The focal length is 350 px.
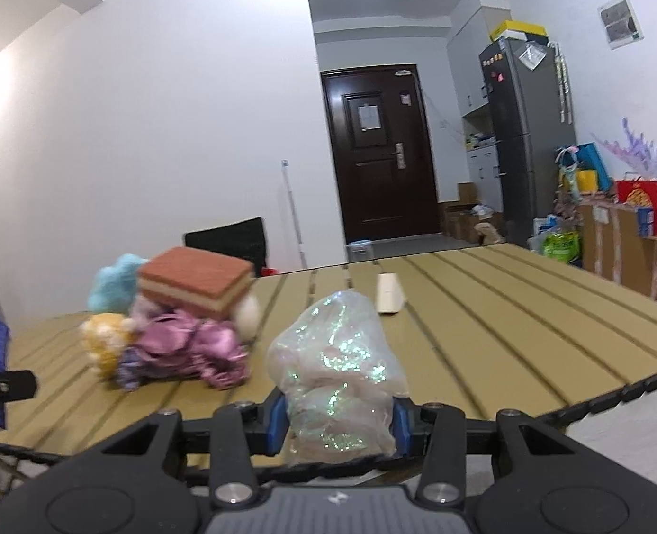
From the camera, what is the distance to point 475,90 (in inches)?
128.99

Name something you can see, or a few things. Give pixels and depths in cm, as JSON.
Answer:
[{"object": "crumpled plastic bag", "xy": [336, 377], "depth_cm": 11.4}]

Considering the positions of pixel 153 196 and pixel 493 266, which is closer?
pixel 493 266

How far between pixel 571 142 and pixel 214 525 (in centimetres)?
306.0

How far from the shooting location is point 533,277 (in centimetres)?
43.3

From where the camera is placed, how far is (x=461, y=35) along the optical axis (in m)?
3.168

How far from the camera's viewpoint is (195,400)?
0.260 metres

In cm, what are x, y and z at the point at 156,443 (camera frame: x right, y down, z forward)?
(-4.1, 4.0, 6.8)

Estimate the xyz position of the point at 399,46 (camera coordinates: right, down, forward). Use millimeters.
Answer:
(844, -2787, 3710)

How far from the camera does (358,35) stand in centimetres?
365.2

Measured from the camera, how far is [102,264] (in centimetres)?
189.6

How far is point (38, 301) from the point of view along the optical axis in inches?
76.26

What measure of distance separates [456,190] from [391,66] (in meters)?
1.748

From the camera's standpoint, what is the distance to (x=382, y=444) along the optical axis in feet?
0.354

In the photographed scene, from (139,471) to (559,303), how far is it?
40.4cm

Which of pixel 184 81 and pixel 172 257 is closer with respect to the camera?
pixel 172 257

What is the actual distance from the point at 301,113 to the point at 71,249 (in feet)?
5.529

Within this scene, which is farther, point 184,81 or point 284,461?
point 184,81
